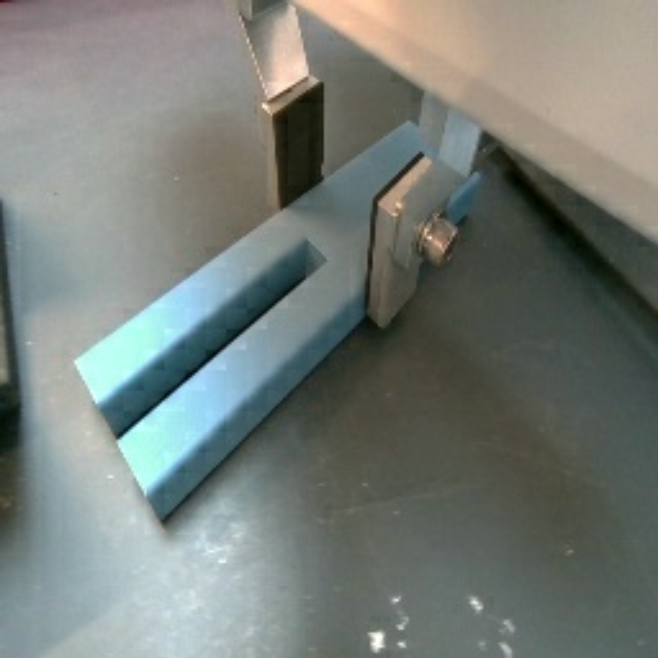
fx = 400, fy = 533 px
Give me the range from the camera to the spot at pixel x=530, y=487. 4.7 in
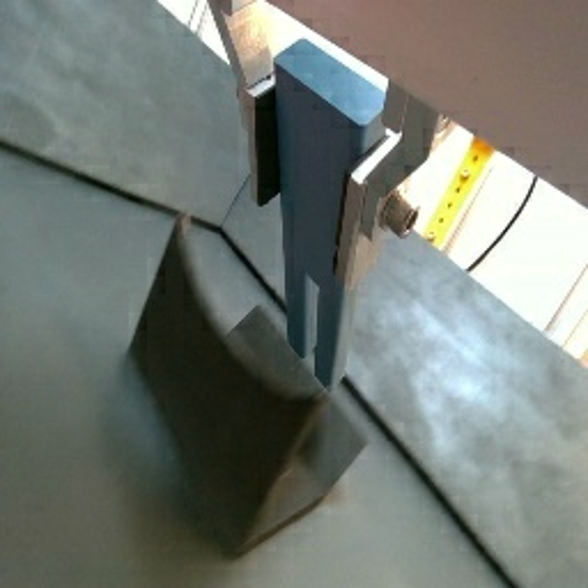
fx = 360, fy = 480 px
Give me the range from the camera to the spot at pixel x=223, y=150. 20.7 in
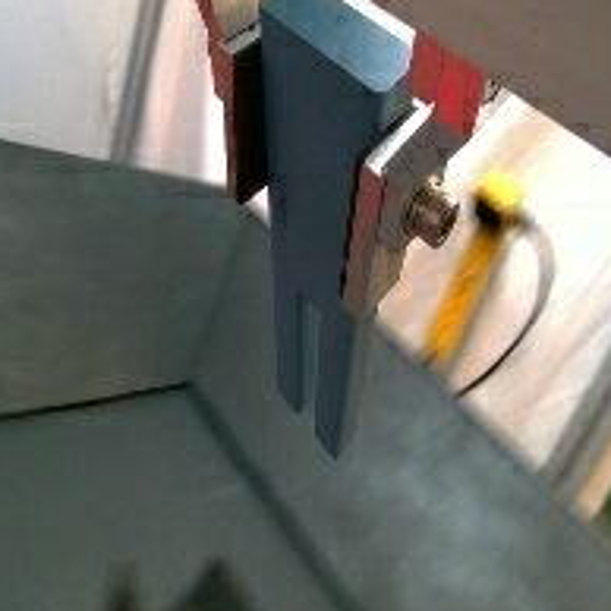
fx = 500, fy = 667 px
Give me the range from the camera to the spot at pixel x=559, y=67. 2.6 in
